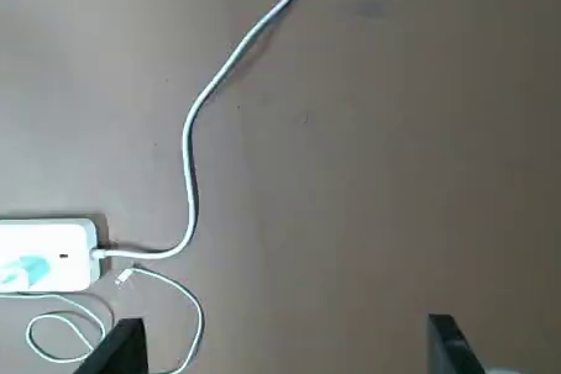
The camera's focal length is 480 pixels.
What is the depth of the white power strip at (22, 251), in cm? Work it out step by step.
True size ≈ 9.2 cm
Edge pixels: (22, 220), (22, 291)
Apparent size = 291 − 220 = 71 px
Depth = focal length × true size ÷ apparent size = 480 × 9.2 ÷ 71 = 62.2 cm
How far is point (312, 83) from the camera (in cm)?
58.8
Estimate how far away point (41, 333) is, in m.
0.64
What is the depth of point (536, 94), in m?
0.58
